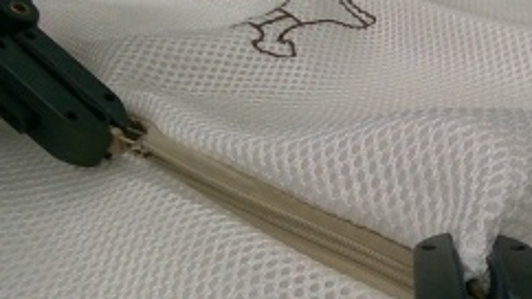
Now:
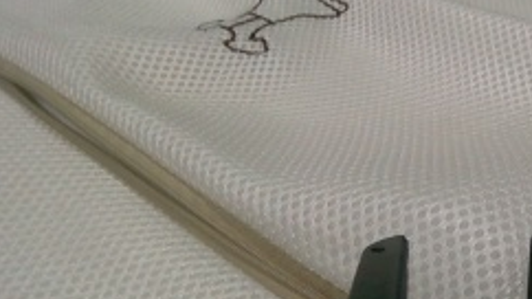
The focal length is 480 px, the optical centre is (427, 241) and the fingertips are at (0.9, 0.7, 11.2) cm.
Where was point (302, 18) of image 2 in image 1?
[331, 24]
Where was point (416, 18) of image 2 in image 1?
[443, 30]
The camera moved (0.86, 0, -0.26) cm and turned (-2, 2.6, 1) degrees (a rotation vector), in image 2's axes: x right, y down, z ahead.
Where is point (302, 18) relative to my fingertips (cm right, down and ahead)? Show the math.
Same point in image 1: (331, 24)
Lens distortion: too large to triangulate
Depth by eye ≈ 27.2 cm
Right of the camera = (x - centre x) · depth / focal length = (302 - 427) · 27.2 / 480 = -7.1 cm
Down from the camera = (y - centre y) · depth / focal length = (18 - 241) · 27.2 / 480 = -12.6 cm
From the fingertips = (right, down, depth) - fingertips = (-7.1, -12.6, 27.2) - (0.9, 0.7, 11.2) = (-8.0, -13.3, 16.0) cm
Between the fingers? no
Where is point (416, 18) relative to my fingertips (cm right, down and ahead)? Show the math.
Same point in image 1: (443, 30)
Lens distortion: small
Corrected for the turn = (443, 30) rotated by (2, -2.6, -1) degrees = (417, 10)
Shift in y = 10 - 18 = -8 px, too small to triangulate
Depth by eye ≈ 26.5 cm
Right of the camera = (x - centre x) · depth / focal length = (416 - 427) · 26.5 / 480 = -0.6 cm
Down from the camera = (y - centre y) · depth / focal length = (18 - 241) · 26.5 / 480 = -12.3 cm
From the fingertips = (right, down, depth) - fingertips = (-0.6, -12.3, 26.5) - (0.9, 0.7, 11.2) = (-1.5, -13.0, 15.3) cm
Between the fingers? no
